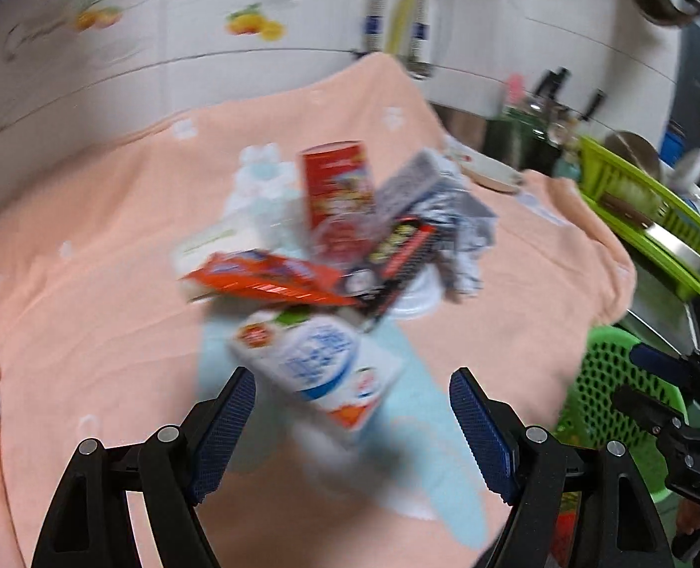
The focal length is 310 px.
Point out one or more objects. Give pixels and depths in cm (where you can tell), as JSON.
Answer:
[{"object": "peach cloth", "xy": [101, 328], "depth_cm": 22.3}, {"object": "crumpled silver-grey wrapper", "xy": [430, 199], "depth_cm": 29.2}, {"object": "lime-green dish rack", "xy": [649, 209]}, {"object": "orange-red wrapper", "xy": [271, 281], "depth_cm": 20.0}, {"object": "red upright pack", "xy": [338, 189], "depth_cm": 25.1}]

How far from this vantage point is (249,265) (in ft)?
0.68

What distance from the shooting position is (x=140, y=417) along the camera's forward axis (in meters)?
0.17

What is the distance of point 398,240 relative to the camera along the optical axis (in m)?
0.28

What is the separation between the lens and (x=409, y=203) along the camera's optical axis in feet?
0.99

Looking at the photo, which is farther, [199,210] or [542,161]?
[542,161]

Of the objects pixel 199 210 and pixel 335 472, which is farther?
pixel 199 210

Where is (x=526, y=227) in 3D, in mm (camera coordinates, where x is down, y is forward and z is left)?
(-91, 424, -278)

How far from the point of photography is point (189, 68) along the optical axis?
0.988ft

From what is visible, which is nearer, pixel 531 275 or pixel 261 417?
pixel 261 417

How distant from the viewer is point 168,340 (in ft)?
0.75

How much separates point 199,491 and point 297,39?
562 millimetres

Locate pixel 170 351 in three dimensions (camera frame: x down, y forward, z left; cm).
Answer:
(5.6, 22.1, 15.0)

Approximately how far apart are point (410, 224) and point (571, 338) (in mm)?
213

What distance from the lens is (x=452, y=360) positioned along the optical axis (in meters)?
0.24

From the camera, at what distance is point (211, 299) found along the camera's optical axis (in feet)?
0.89

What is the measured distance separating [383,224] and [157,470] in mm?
269

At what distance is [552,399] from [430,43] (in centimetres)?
77.6
